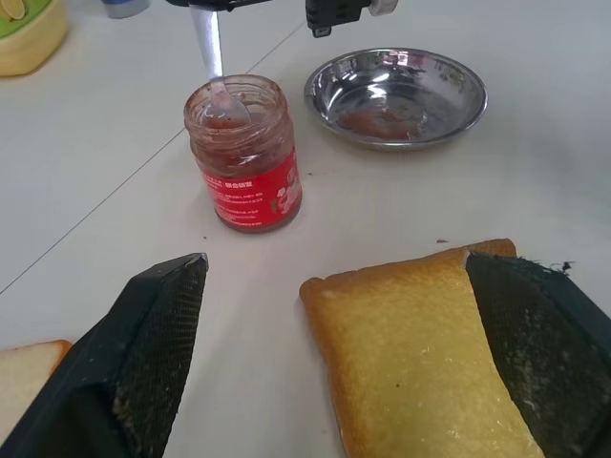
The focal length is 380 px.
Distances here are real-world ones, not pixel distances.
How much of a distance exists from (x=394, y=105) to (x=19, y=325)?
30.5cm

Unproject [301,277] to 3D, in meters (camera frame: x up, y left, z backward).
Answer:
(-0.024, 0.002, -0.220)

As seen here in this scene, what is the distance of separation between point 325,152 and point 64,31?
0.387 meters

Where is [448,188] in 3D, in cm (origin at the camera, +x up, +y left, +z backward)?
(3.2, -9.8, -25.7)

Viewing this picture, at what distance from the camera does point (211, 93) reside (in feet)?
0.663

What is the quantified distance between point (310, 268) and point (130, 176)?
166mm

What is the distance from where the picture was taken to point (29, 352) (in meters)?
0.189

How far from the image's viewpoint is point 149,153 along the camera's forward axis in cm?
30.5

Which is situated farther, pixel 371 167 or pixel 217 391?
pixel 371 167

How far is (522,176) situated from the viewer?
259 millimetres

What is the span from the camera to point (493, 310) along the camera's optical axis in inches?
3.39

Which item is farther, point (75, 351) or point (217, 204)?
point (217, 204)

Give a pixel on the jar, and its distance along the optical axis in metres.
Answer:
(244, 152), 0.193 metres

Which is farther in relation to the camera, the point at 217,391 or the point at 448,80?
the point at 448,80

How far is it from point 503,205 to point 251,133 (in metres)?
0.167

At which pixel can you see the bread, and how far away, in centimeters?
(420, 354), 16.2 centimeters

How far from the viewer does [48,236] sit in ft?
0.835

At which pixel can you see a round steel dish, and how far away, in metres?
[396, 92], 0.326 metres

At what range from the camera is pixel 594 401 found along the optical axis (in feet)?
0.194

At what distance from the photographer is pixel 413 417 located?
0.147 metres
